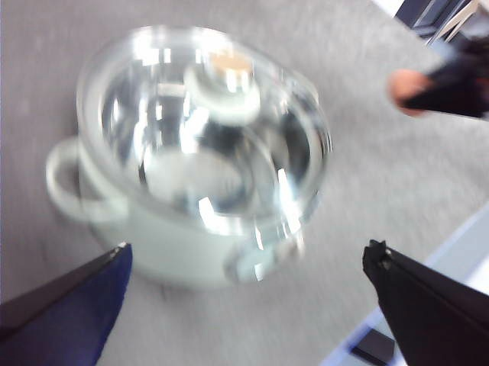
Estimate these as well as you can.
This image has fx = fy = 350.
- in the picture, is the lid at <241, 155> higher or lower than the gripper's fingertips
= higher
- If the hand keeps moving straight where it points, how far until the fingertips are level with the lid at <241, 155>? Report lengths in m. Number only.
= 0.326
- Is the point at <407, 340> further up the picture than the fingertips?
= no
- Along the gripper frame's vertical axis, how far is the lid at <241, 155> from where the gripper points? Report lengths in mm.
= down 54
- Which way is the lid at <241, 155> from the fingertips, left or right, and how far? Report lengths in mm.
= left 11
